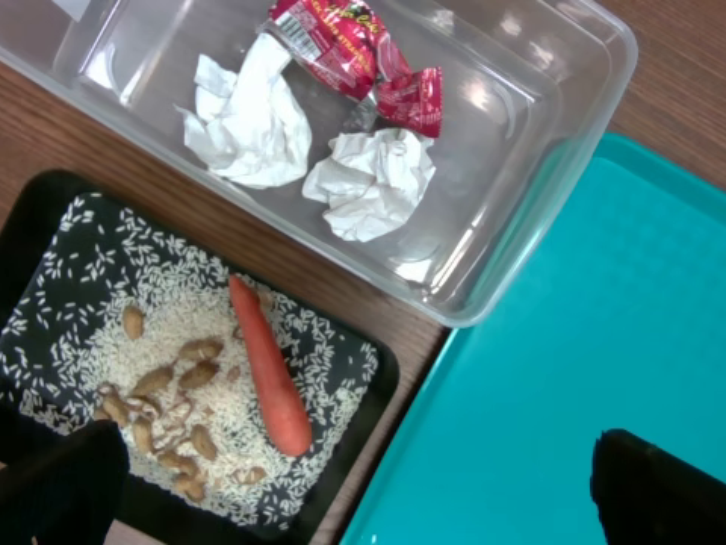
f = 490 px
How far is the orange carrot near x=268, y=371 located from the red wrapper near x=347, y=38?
Approx. 0.225 m
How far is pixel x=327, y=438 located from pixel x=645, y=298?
Approx. 0.258 m
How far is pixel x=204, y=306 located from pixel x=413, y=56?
Approx. 0.232 m
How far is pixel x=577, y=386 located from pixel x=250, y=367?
Approx. 0.240 m
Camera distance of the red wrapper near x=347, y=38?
Approx. 0.320 m
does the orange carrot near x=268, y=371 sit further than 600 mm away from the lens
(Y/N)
N
